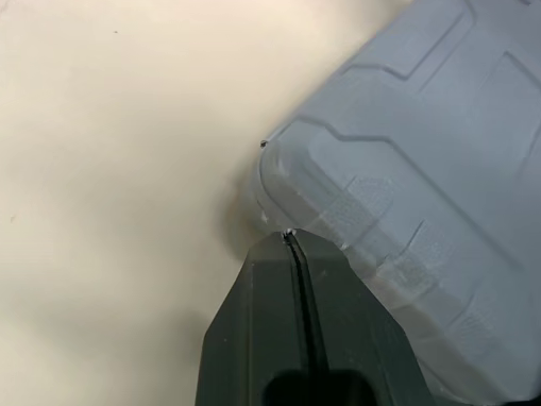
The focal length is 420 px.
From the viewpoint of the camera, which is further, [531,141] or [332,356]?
[531,141]

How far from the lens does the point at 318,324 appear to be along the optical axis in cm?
6.1

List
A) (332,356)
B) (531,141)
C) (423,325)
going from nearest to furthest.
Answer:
1. (332,356)
2. (423,325)
3. (531,141)

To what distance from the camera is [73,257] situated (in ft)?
0.372

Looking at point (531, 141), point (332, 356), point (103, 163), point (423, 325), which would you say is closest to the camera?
point (332, 356)

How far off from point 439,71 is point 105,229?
0.122 metres

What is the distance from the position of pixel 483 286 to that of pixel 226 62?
0.361 ft

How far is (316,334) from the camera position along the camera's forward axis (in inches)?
2.37

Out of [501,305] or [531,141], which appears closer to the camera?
[501,305]

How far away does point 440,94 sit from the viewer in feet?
0.462

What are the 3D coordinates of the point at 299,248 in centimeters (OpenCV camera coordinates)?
(0.5, 0.9, 8.0)

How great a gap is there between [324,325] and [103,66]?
0.385ft

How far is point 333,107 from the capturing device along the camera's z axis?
0.404 feet

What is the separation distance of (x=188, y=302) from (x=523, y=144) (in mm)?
126

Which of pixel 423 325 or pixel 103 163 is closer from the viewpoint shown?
pixel 423 325

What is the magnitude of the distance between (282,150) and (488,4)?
130 mm

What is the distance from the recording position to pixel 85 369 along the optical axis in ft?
0.343

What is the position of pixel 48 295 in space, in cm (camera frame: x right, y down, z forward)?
(-5.9, 2.5, 10.8)

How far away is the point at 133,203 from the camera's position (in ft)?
0.409

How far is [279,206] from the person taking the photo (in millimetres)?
117

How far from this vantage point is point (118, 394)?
0.105 m

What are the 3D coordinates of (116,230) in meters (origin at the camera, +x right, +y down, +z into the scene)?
(-0.045, 0.008, 0.120)

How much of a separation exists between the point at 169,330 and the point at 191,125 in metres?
0.065
